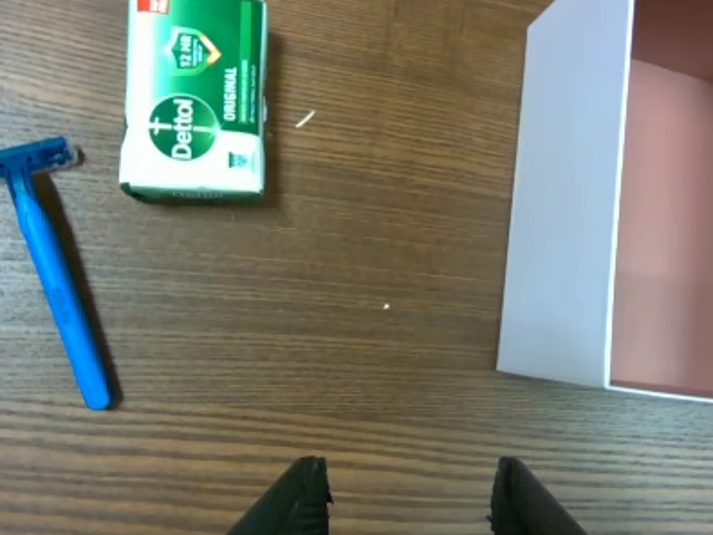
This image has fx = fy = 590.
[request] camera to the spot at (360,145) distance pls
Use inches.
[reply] 11.5 inches
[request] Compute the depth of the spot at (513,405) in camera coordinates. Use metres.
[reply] 0.294 metres
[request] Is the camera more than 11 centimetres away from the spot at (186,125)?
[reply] Yes
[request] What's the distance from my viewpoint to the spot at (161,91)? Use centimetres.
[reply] 24.9 centimetres
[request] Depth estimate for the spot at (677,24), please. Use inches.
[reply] 11.3 inches
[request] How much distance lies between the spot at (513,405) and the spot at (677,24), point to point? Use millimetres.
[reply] 214 millimetres
